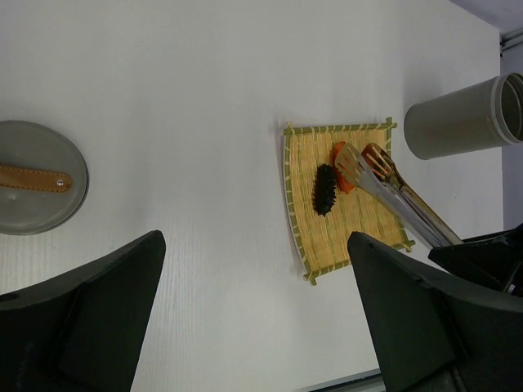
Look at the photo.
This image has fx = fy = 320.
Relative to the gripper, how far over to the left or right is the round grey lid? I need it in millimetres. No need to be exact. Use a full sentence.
The left-right offset of the round grey lid with respect to the end effector is 220 mm to the left.
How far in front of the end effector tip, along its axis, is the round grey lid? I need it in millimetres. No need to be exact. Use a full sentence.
Looking down the gripper's axis, the fingertips are behind the round grey lid by 148 mm.
